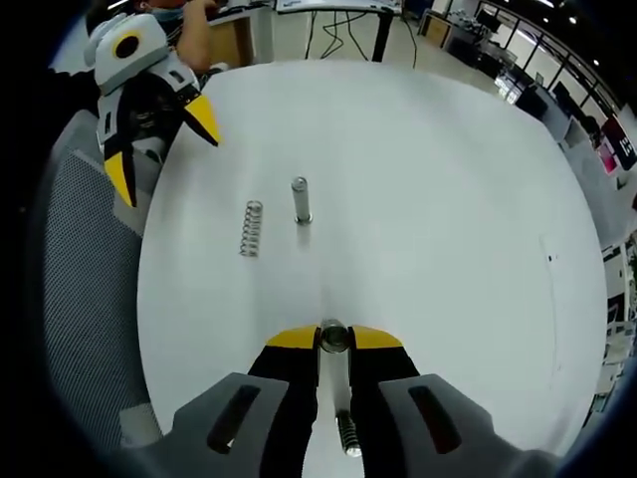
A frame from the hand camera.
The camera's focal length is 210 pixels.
**From this vantage point, how far off is the loose spring at (251, 227)? In cm, please.**
19.5 centimetres

**What's the distance between the loose spring at (251, 227) and the spot at pixel (446, 149)? In cm, please.**
28.1 centimetres

**Give me the depth of the spot at pixel (323, 382). In cm, please.**
14.6 centimetres

